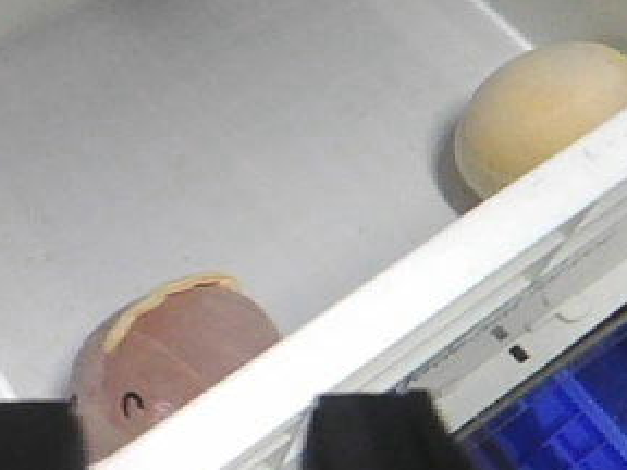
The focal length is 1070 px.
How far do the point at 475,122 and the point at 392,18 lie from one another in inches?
3.75

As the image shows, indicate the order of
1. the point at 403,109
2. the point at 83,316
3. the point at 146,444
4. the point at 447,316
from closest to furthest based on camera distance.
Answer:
1. the point at 146,444
2. the point at 447,316
3. the point at 83,316
4. the point at 403,109

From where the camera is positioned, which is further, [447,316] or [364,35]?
[364,35]

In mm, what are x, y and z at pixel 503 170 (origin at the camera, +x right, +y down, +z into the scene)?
(80, -28, 470)

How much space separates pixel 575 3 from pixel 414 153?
0.341 feet

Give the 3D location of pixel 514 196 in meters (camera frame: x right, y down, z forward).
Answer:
(0.047, -0.009, 0.259)

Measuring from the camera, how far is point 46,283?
0.45 meters

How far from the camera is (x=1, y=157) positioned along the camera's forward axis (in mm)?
472

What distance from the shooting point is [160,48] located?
0.52m

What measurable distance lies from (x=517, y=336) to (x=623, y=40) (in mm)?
150

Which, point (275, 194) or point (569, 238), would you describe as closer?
point (569, 238)

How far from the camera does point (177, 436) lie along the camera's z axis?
0.22 meters

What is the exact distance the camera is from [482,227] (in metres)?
0.25

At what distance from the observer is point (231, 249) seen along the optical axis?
474mm

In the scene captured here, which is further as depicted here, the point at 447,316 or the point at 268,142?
the point at 268,142

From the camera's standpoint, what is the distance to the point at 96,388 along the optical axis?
1.235 feet

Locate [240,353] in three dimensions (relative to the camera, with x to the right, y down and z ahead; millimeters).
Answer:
(-26, 42, 385)

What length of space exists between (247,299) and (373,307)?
0.19 metres

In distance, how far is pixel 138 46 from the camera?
51.6cm

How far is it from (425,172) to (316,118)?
2.24 inches

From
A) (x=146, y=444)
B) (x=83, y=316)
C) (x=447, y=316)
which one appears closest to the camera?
(x=146, y=444)

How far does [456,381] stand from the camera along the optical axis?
1.479ft

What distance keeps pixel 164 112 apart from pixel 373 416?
408 mm
